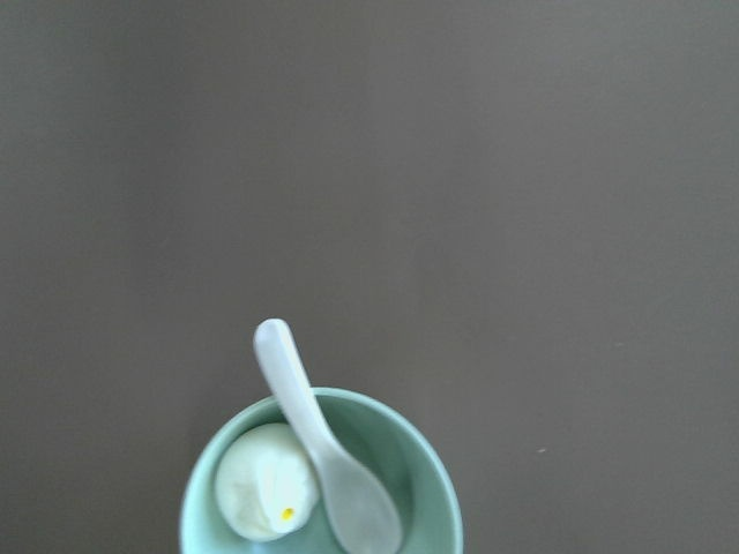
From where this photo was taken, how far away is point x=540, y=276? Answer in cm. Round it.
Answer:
29 centimetres.
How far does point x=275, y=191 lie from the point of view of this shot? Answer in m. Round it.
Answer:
0.32 metres.
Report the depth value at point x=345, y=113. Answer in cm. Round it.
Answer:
32 centimetres.
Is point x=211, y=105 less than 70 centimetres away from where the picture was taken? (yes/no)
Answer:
Yes.
